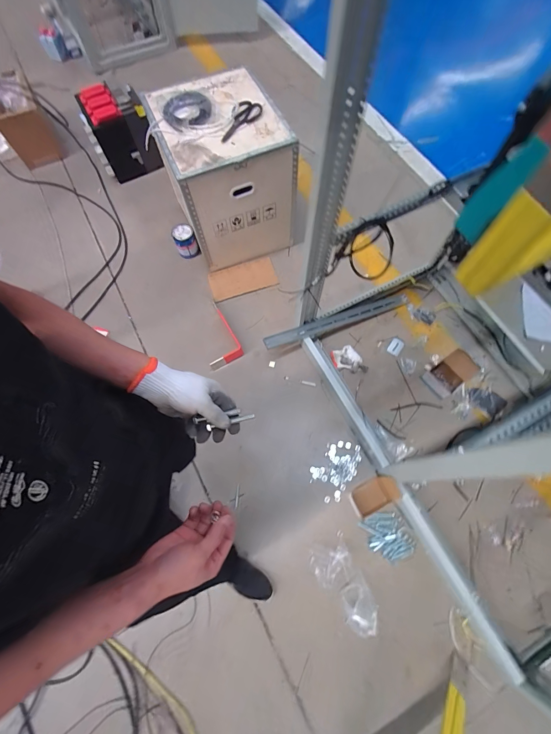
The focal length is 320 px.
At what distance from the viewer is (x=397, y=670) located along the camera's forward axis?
105.0cm

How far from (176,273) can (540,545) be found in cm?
190.9

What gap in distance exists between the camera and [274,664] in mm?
1057

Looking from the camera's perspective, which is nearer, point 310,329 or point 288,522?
point 288,522

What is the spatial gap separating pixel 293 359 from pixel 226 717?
1235mm

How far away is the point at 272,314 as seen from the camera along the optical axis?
56.34 inches

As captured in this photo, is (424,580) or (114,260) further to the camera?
(114,260)

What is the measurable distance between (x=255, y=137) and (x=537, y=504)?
1693mm

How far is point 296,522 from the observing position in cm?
118.0

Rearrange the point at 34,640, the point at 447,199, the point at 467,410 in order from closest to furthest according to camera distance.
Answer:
the point at 34,640, the point at 447,199, the point at 467,410

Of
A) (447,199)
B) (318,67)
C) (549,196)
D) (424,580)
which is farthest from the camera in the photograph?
(318,67)

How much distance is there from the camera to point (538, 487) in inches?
47.76

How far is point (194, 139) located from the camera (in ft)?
3.782

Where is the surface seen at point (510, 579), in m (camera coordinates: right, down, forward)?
(0.827, 0.750, 1.125)

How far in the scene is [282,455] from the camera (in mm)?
1278

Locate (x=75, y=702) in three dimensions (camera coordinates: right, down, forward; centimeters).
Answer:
(-63.8, 107.1, 101.8)

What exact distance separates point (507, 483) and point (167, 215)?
1.952 meters

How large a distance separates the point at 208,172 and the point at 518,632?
1.900m

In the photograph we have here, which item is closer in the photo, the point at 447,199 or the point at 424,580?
the point at 447,199

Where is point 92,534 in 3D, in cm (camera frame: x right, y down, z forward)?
(-17.8, 16.2, 31.0)

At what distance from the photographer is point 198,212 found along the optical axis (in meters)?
1.211

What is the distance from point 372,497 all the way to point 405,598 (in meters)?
0.339

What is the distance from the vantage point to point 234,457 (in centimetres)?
126.7
